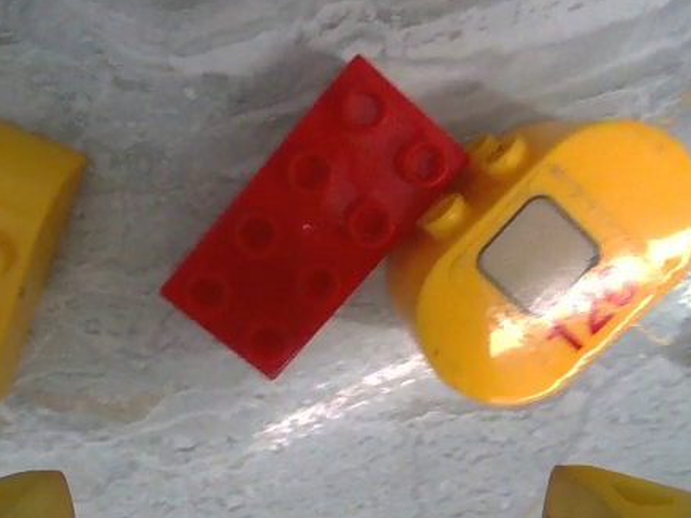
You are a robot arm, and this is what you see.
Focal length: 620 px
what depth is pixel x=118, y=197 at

Measured from the camera, pixel x=118, y=197 is 14.0 centimetres away.

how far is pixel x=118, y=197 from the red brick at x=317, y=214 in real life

As the crow flies, the red brick at x=317, y=214 to pixel x=118, y=197 is 4.9 centimetres.

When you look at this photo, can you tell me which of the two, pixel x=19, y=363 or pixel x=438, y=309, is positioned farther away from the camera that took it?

Between pixel x=19, y=363 and pixel x=438, y=309, the object deeper in the scene is pixel x=19, y=363.

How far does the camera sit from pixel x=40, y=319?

The scene depth at pixel x=40, y=319 is 14.3 centimetres.

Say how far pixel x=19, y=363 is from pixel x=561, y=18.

The straight-line distance between pixel x=19, y=363 and pixel x=561, y=18 is 15.0 centimetres.

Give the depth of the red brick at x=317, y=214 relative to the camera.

The red brick at x=317, y=214 lies at roughly 12.6 centimetres from the camera.

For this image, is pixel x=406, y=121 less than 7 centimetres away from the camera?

No

